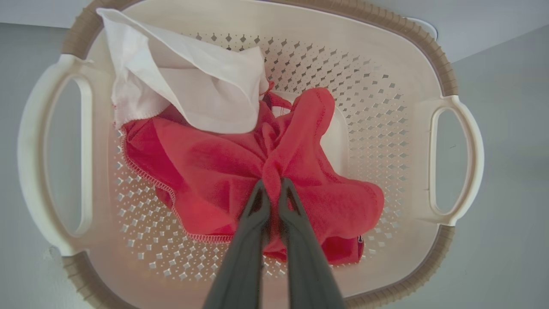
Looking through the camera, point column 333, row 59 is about 20.2 centimetres away.
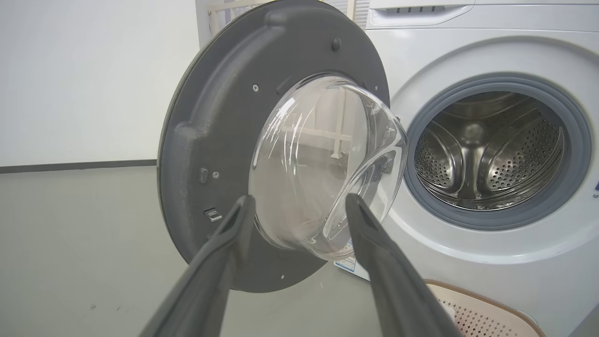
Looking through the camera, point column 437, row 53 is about 43.5 centimetres away.
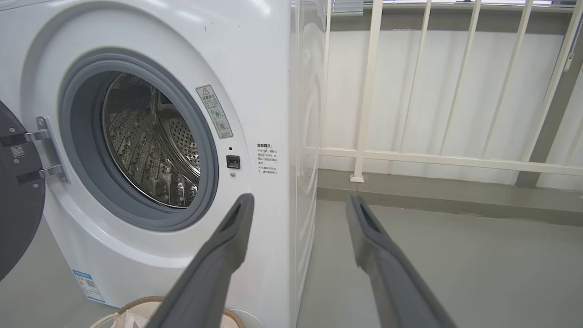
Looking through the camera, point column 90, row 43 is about 34.1 centimetres away.
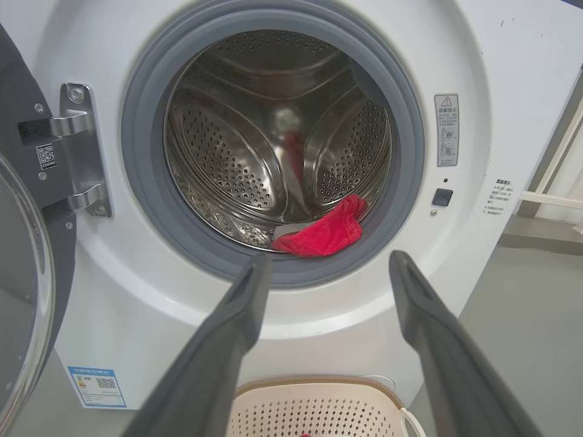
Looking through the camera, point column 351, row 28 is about 25.6 centimetres away.
